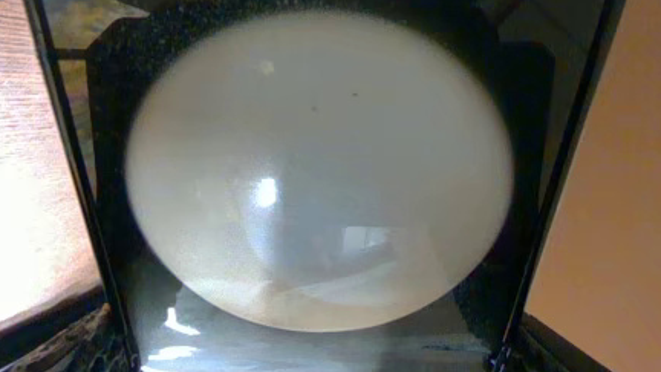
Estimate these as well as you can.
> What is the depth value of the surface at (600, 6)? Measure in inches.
2.5 inches
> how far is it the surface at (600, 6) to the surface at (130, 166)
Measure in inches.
2.7 inches
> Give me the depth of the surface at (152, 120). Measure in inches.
2.8 inches
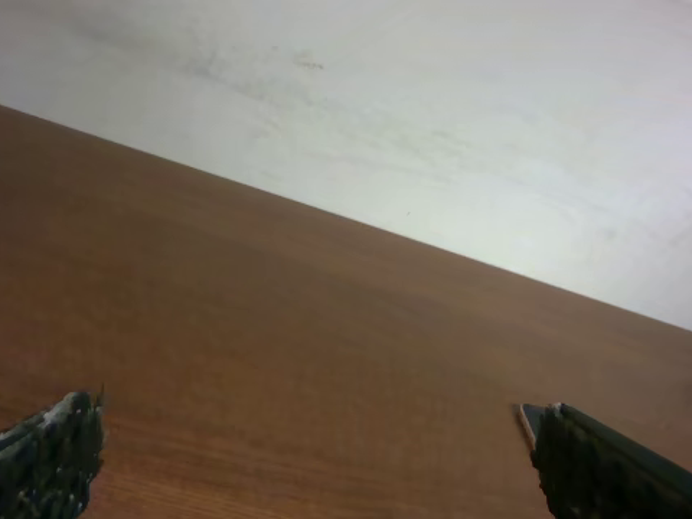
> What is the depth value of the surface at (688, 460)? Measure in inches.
17.1 inches
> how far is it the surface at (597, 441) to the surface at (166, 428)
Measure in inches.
10.2 inches
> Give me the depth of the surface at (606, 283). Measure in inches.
26.7 inches
